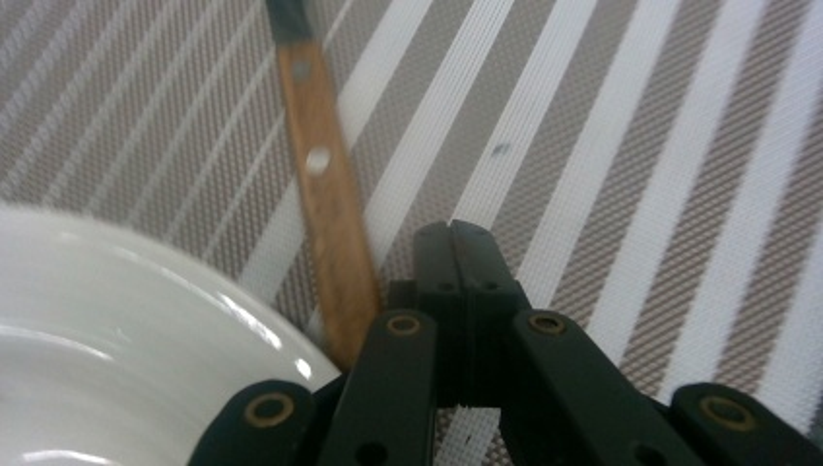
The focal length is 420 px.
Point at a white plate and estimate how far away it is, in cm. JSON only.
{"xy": [119, 397], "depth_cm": 9.7}
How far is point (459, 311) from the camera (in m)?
0.076
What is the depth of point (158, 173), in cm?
12.3
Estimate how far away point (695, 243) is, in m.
0.115
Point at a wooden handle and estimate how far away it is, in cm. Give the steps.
Location: (344, 266)
Edge pixels: (304, 208), (357, 199)
Size in the image = √((357 - 304)² + (208 - 199)²) = 54 px
Physical size ≈ 1.5 cm
Depth = focal length × physical size / size in the image = 420 × 1.5 / 54 = 11.7 cm
